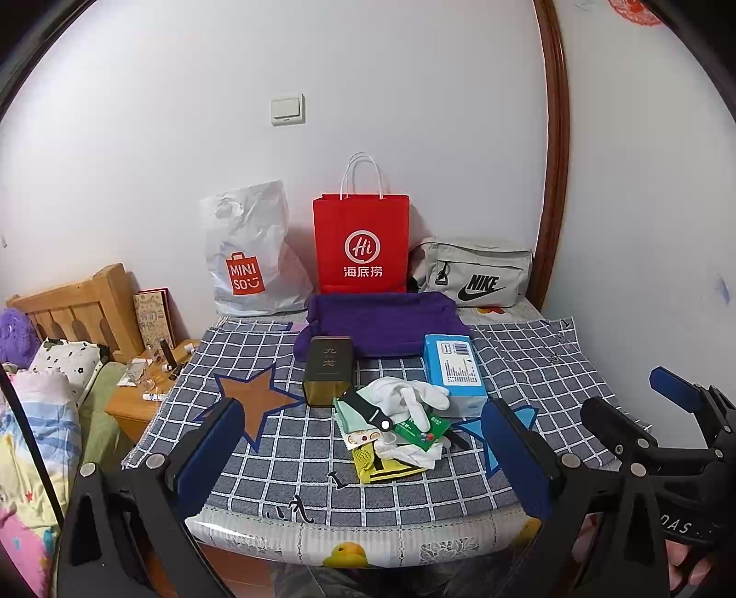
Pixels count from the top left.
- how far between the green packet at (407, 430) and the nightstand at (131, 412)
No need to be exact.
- approx 0.76 m
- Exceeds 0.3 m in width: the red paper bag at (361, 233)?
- No
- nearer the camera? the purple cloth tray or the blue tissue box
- The blue tissue box is closest.
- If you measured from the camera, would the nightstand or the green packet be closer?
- That's the green packet.
